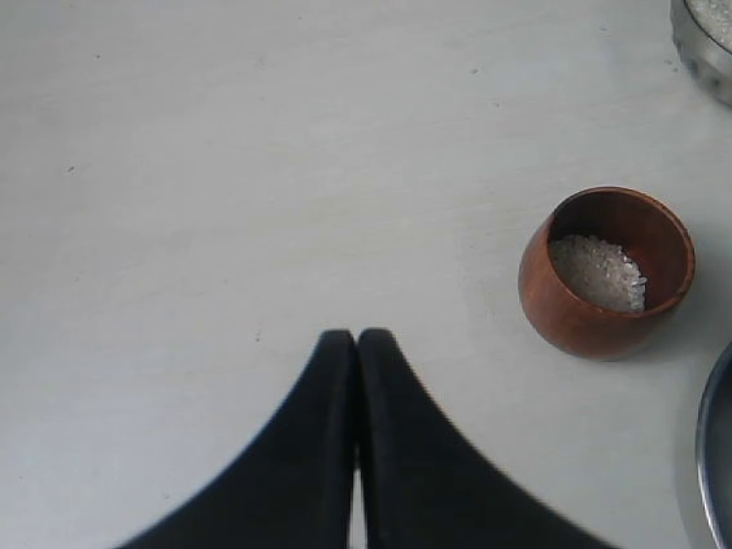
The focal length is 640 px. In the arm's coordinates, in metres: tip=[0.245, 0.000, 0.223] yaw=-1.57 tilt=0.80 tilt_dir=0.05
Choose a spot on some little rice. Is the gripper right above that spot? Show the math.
Little rice: pixel (598, 273)
Going straight down, the gripper lands at: (375, 463)
Offset right in the picture ≈ 0.123 m
Offset up in the picture ≈ 0.095 m
Picture right, in the arm's axes = (cos(yaw), sin(yaw)) = (cos(-1.57), sin(-1.57)) = (0.001, -1.000)
Picture up, in the arm's axes = (-sin(yaw), cos(yaw)) = (1.000, 0.001)
Move = offset right × picture right + offset up × picture up = 0.123 × (0.001, -1.000) + 0.095 × (1.000, 0.001) = (0.095, -0.123) m
Target = tip + move = (0.245, 0.000) + (0.095, -0.123) = (0.340, -0.123) m
Length of the move = √(0.095² + (-0.123)²) = 0.155 m
Lined up (within 0.02 m)? 0.155 ≥ 0.02, so no
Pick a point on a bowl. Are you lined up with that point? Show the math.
Bowl: pixel (719, 21)
Going straight down, the gripper lands at: (375, 463)
Offset right in the picture ≈ 0.210 m
Offset up in the picture ≈ 0.243 m
Picture right, in the arm's axes = (cos(yaw), sin(yaw)) = (cos(-1.57), sin(-1.57)) = (0.001, -1.000)
Picture up, in the arm's axes = (-sin(yaw), cos(yaw)) = (1.000, 0.001)
Move = offset right × picture right + offset up × picture up = 0.210 × (0.001, -1.000) + 0.243 × (1.000, 0.001) = (0.243, -0.210) m
Target = tip + move = (0.245, 0.000) + (0.243, -0.210) = (0.488, -0.210) m
Length of the move = √(0.243² + (-0.210)²) = 0.321 m
Lined up (within 0.02 m)? 0.321 ≥ 0.02, so no
